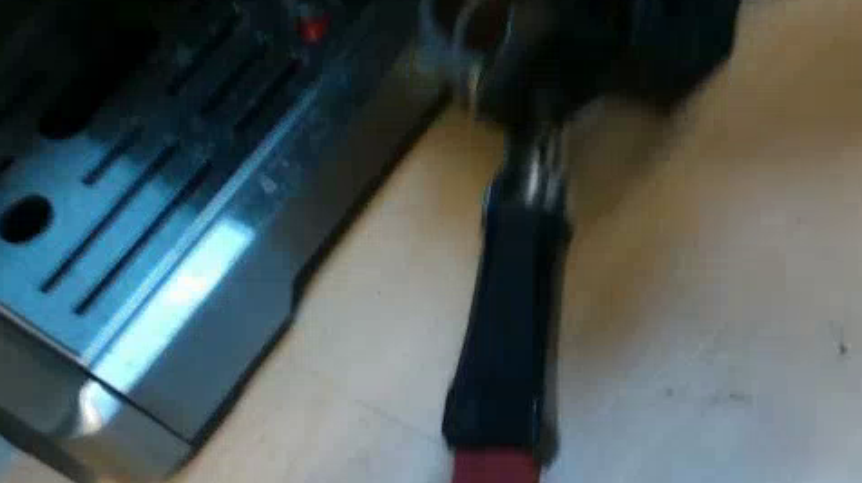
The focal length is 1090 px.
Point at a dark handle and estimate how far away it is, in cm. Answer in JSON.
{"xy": [497, 397], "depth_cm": 27.6}
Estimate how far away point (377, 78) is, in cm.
37.4
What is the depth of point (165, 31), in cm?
38.9
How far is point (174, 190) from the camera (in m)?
0.358
